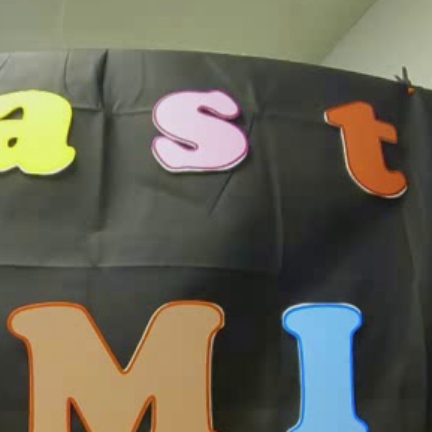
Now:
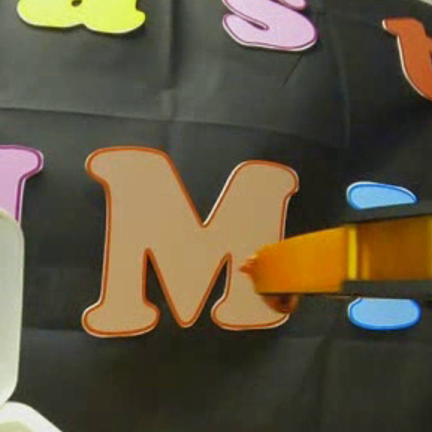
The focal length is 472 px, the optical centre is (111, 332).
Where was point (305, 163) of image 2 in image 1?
[232, 294]
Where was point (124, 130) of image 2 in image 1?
[54, 279]
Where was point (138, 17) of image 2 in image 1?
[68, 153]
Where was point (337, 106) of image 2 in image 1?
[269, 225]
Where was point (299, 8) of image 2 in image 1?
[232, 116]
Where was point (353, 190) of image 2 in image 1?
[289, 314]
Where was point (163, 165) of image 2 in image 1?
[82, 318]
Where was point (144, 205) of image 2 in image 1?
[64, 358]
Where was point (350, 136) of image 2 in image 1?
[283, 257]
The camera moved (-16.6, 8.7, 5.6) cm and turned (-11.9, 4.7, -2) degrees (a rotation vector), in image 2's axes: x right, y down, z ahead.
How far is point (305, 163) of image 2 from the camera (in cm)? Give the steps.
Match in image 1: (232, 294)
Lens distortion: too large to triangulate
Estimated depth ≈ 65.5 cm
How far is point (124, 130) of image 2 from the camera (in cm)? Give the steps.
Match in image 1: (54, 279)
Lens distortion: too large to triangulate
Estimated depth ≈ 64.0 cm
